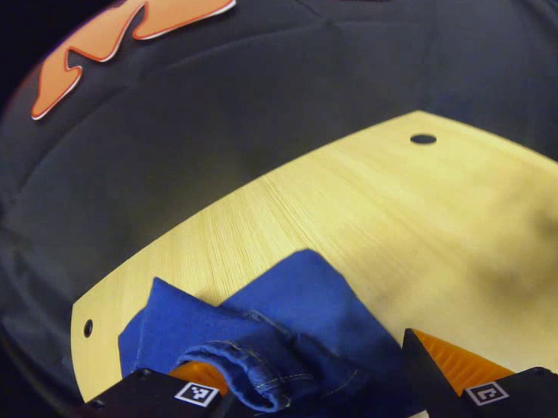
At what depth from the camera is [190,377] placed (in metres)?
0.079

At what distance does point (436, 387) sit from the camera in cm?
5.5

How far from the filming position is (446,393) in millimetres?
48

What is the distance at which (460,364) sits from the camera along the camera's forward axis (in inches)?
2.56
